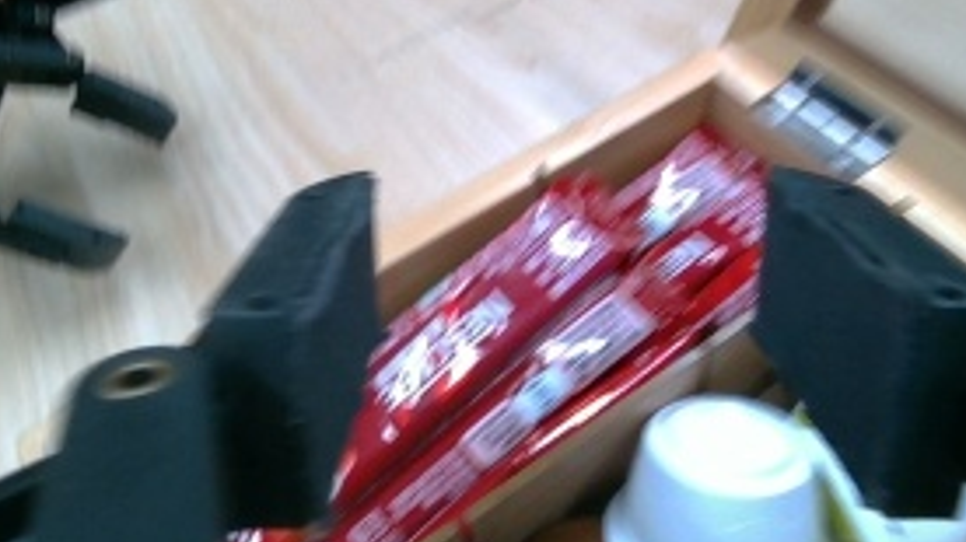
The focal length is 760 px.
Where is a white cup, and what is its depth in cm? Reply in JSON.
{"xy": [715, 519], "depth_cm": 15.9}
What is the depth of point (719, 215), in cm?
22.6
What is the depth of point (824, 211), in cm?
8.9
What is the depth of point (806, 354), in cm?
9.0
